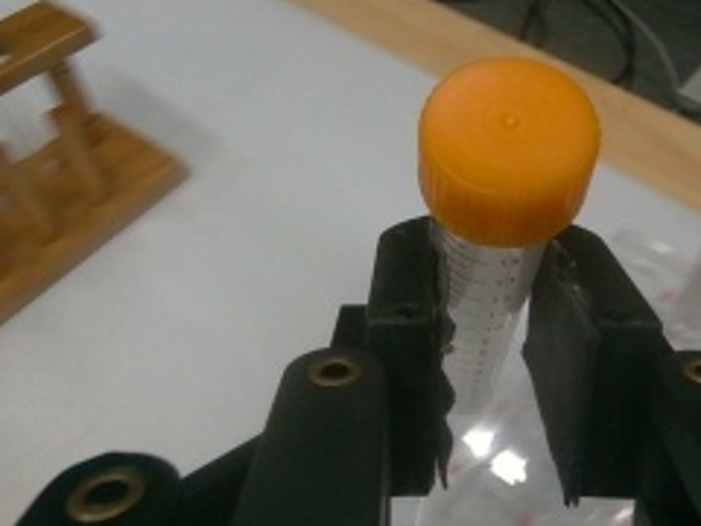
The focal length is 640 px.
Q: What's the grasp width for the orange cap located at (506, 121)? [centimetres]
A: Roughly 1.6 centimetres.
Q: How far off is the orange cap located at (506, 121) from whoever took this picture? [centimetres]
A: Roughly 5.9 centimetres.
